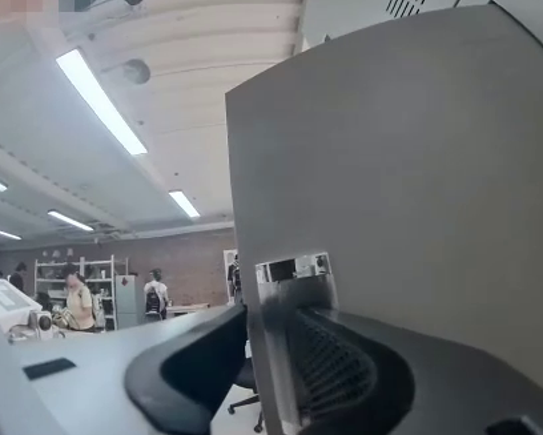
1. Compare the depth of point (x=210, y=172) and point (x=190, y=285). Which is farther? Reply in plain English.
Point (x=190, y=285) lies farther out.
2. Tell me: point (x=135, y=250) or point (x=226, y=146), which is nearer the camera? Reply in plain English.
Point (x=226, y=146) sits closer.
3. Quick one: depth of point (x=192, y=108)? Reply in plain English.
Roughly 1.84 m from the viewpoint.
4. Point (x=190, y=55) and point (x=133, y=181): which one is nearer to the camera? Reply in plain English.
That's point (x=190, y=55).
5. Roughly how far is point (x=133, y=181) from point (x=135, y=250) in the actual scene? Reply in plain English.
roughly 2.44 m
